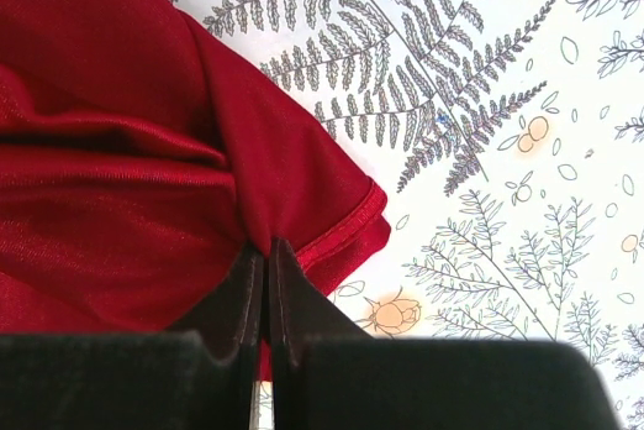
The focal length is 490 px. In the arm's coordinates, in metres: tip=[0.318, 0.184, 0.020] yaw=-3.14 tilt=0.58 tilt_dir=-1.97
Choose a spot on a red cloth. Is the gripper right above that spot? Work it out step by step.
Red cloth: at (83, 157)
Where the gripper would land: (262, 240)
Error right in the picture: about -0.048 m
Error up in the picture: about 0.037 m
Picture right, in the arm's axes = (cos(yaw), sin(yaw)) = (cos(-3.14), sin(-3.14)) = (-1.000, -0.002)
Picture up, in the arm's axes = (-sin(yaw), cos(yaw)) = (0.002, -1.000)
Move = error right * picture right + error up * picture up = -0.048 * (-1.000, -0.002) + 0.037 * (0.002, -1.000) = (0.048, -0.037) m
New position = tip + move = (0.318, 0.184) + (0.048, -0.037) = (0.366, 0.147) m
Length of the move = sqrt(0.048^2 + (-0.037)^2) = 0.061 m
Lined up (within 0.02 m)? 0.061 >= 0.02, so no
